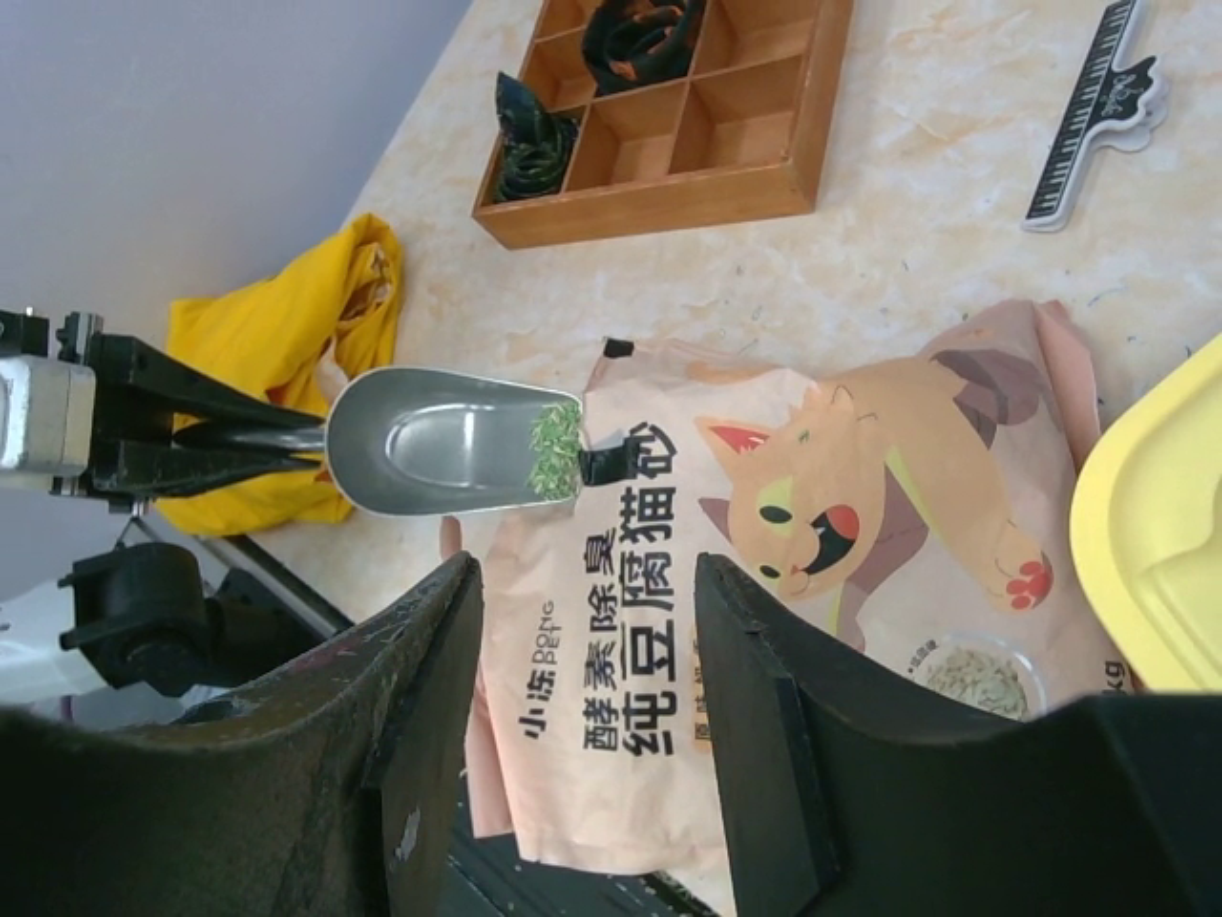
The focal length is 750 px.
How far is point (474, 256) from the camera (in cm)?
64.2
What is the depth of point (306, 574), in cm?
60.7
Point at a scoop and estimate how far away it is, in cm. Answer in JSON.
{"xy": [413, 440], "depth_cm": 42.2}
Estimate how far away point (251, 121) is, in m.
0.741
